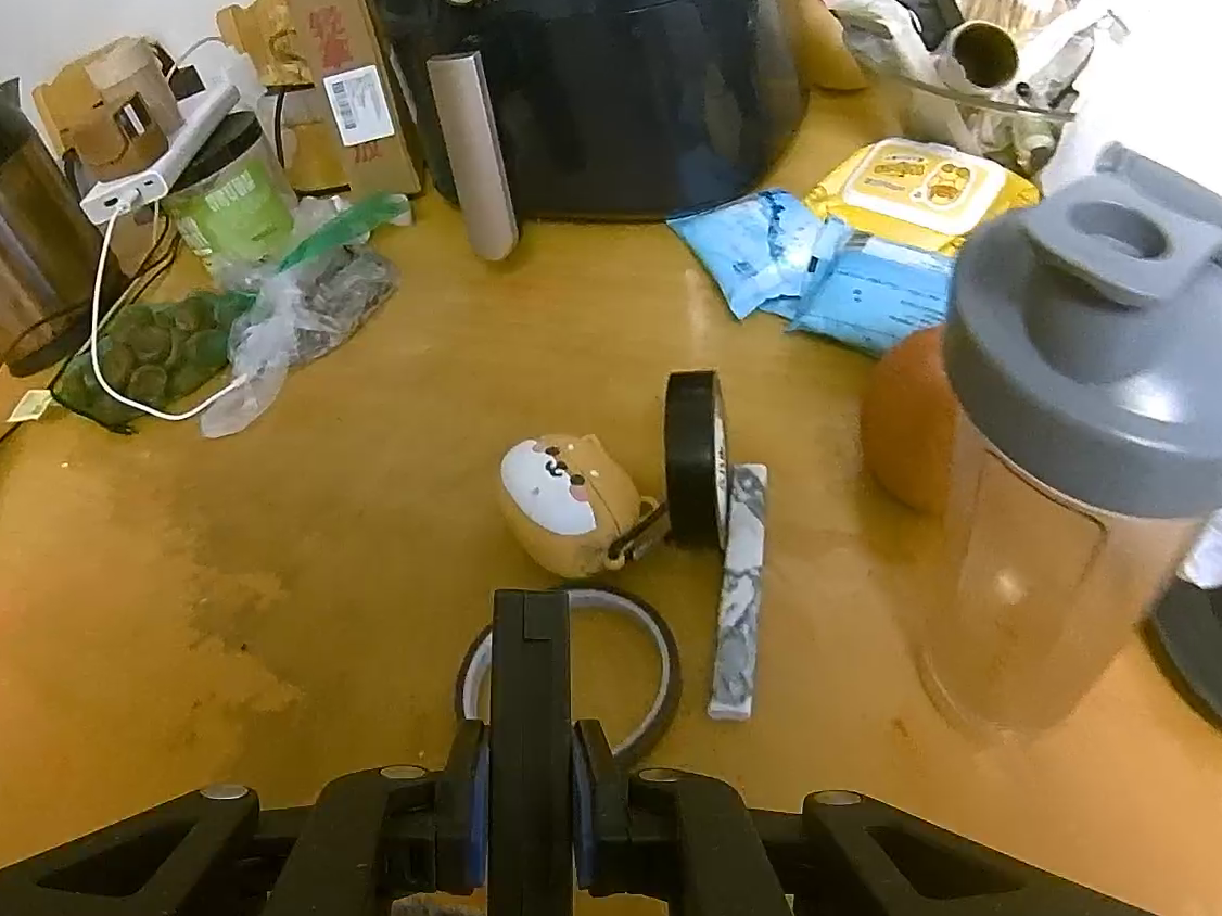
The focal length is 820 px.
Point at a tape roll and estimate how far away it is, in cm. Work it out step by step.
Location: (698, 465)
Opposite edges: (693, 372), (701, 547)
Span in the image = sqrt((701 - 693)^2 + (547 - 372)^2) = 175 px
Physical span ≈ 6.8 cm
Depth = focal length * physical span / span in the image = 820 * 6.8 / 175 = 31.9 cm
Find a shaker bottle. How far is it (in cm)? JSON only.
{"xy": [1120, 377], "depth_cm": 12.5}
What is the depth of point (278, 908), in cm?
6.4
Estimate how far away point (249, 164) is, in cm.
53.1
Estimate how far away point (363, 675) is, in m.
0.351
